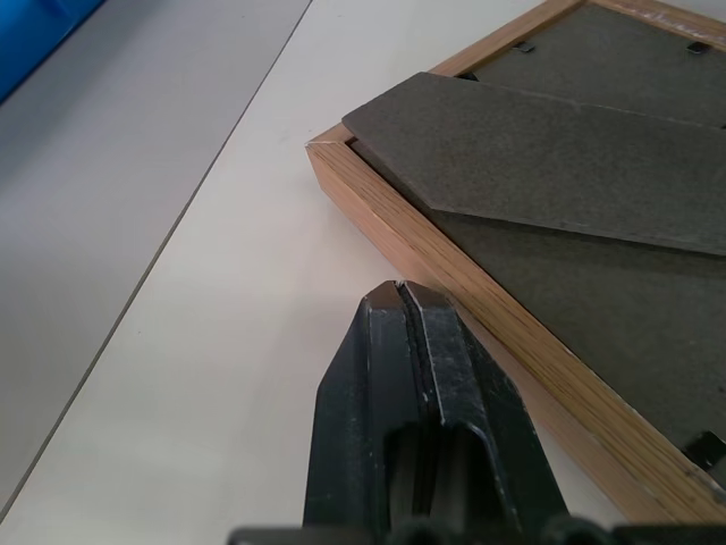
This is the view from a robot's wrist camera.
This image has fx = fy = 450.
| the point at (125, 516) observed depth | 9.9cm. |
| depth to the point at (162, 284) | 13.1cm. |
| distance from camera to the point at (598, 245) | 10.1cm. |
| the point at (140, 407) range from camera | 11.3cm. |
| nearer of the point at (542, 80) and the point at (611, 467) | The point at (611, 467). |
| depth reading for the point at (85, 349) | 12.4cm. |
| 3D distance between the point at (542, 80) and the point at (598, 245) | 6.2cm. |
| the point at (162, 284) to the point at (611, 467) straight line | 12.0cm. |
